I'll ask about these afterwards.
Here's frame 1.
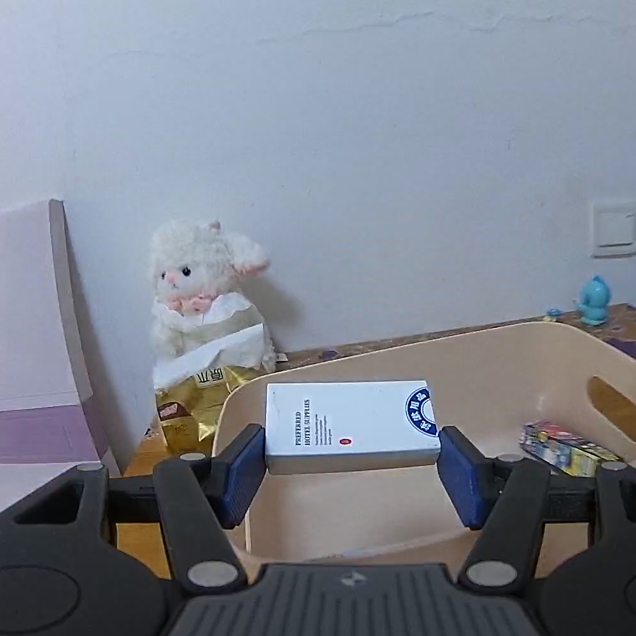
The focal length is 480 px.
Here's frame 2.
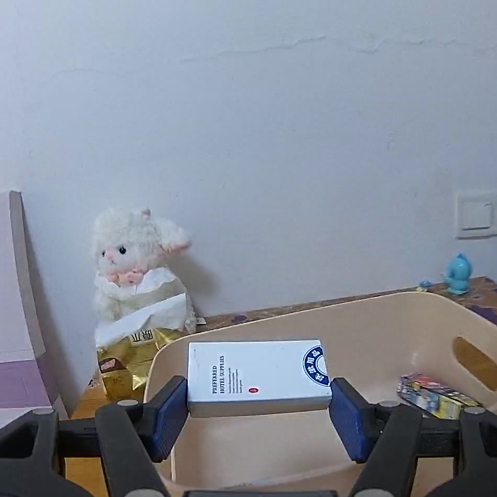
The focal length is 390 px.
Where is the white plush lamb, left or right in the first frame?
left

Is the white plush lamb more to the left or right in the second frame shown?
left

